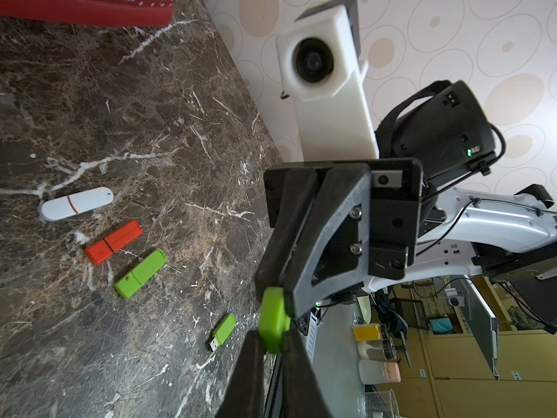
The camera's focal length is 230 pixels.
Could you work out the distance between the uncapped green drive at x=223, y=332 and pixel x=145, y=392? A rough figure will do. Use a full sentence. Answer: Pixel x=145, y=392 lies at a distance from the uncapped green drive at x=223, y=332 of about 11 centimetres.
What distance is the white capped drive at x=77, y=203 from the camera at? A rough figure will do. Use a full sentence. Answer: The white capped drive at x=77, y=203 sits 21 centimetres from the camera.
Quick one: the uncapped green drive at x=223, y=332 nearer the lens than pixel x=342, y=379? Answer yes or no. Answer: Yes.
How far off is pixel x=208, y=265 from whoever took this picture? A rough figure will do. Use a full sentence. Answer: As far as I can tell, pixel x=208, y=265 is 34 centimetres from the camera.
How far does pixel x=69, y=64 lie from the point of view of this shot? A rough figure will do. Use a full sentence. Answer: Pixel x=69, y=64 lies at roughly 25 centimetres from the camera.
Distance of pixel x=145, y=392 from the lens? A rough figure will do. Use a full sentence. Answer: The estimated depth of pixel x=145, y=392 from the camera is 23 centimetres.
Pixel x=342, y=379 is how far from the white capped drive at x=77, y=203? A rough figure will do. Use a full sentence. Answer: As the crow flies, the white capped drive at x=77, y=203 to pixel x=342, y=379 is 70 centimetres.
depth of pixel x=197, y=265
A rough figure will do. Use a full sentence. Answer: The distance from the camera to pixel x=197, y=265 is 32 centimetres.
